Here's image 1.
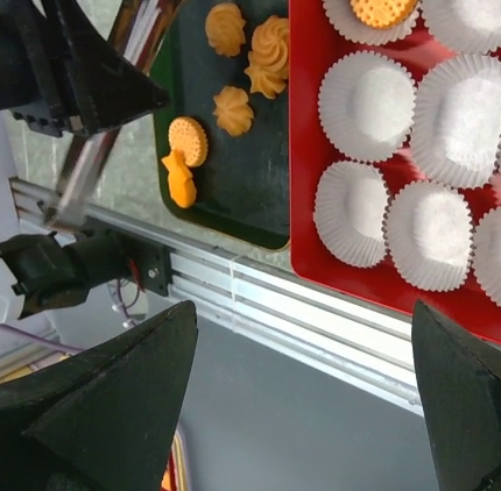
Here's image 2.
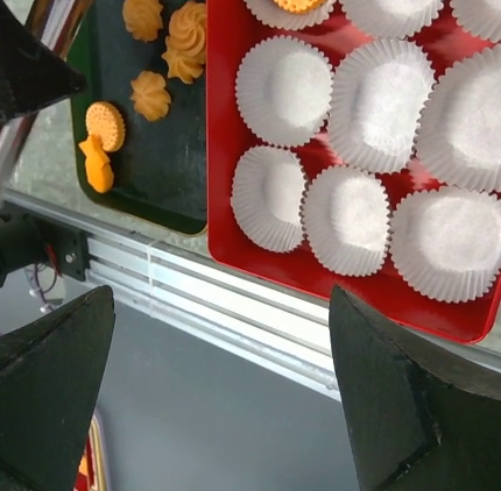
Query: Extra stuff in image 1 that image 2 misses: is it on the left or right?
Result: Left.
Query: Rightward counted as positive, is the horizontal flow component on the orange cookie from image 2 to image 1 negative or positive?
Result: Positive.
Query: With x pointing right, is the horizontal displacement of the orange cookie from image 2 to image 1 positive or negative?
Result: Positive.
